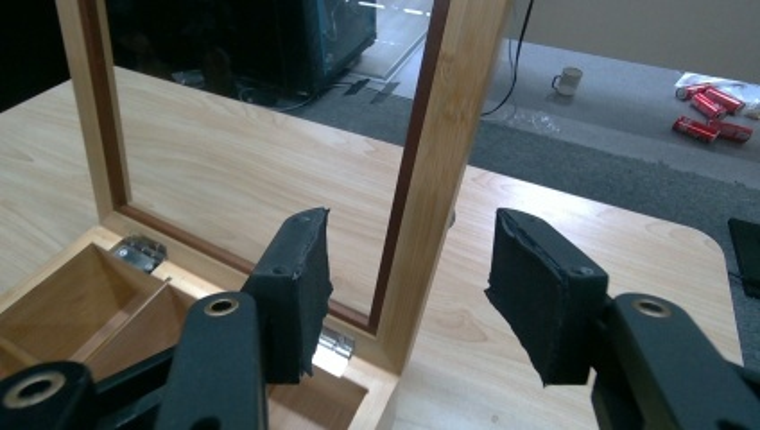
### Camera-to-metal hinge located at (138, 249) range? Tell me briefly.
Looks like 0.250 m.

### Tell me the width of the metal hinge located at (138, 249) in the real world. Answer in a sentence.
I'd put it at 0.019 m.

